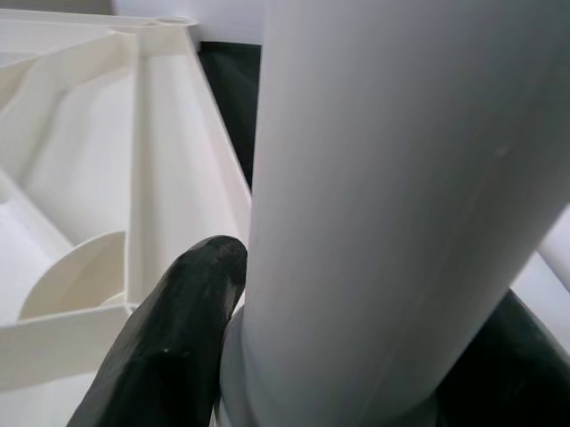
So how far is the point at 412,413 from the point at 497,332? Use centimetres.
As the crow flies, the point at 412,413 to the point at 497,332 is 2.0 cm.
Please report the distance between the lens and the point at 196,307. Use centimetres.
The point at 196,307 sits 6.2 cm from the camera.
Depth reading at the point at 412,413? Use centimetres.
The scene depth at the point at 412,413 is 6.0 cm.
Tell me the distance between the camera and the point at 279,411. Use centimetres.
The picture puts the point at 279,411 at a depth of 5.9 cm.
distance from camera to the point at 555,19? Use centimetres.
Along the camera's viewing axis, the point at 555,19 is 3.6 cm out.
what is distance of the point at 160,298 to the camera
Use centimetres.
Relative to the camera, the point at 160,298 sits at a depth of 6.3 cm.
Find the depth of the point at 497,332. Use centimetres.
The distance from the camera to the point at 497,332 comes out to 6.1 cm.
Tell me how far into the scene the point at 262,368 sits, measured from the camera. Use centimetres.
The estimated depth of the point at 262,368 from the camera is 5.9 cm.
